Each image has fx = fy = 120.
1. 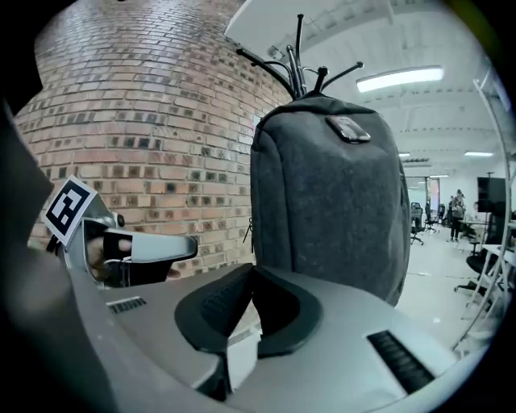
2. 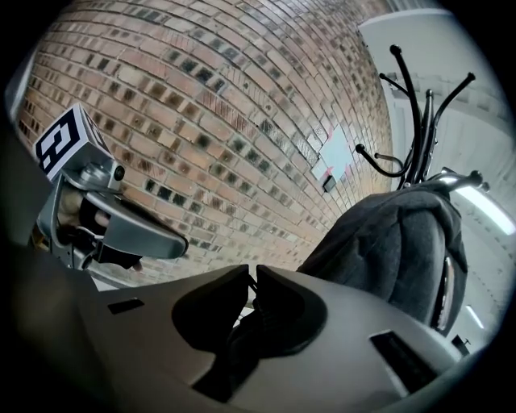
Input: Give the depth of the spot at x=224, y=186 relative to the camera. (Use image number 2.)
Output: approximately 46.6 cm
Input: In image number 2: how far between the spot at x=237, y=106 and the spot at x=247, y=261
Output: approximately 82.4 cm
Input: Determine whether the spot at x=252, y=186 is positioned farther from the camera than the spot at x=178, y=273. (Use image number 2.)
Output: no
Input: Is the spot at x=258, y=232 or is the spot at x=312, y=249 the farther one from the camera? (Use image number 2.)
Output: the spot at x=312, y=249
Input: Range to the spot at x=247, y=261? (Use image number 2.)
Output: approximately 76.2 cm
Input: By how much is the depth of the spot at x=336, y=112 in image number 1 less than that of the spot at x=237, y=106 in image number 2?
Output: 18.6 cm
